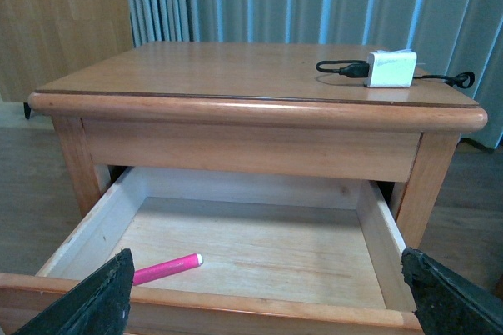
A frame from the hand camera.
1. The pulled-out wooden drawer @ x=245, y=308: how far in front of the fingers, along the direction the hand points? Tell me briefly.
8.1 centimetres more.
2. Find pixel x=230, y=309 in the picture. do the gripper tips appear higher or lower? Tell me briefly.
In the picture, the gripper tips appear higher than pixel x=230, y=309.
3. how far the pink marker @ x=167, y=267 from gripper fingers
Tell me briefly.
Roughly 31.5 centimetres.
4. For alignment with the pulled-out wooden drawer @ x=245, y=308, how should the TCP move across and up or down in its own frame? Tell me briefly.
Approximately 0.2 centimetres to the left and 12.2 centimetres down.
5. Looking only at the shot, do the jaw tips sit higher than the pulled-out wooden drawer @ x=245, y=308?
Yes.
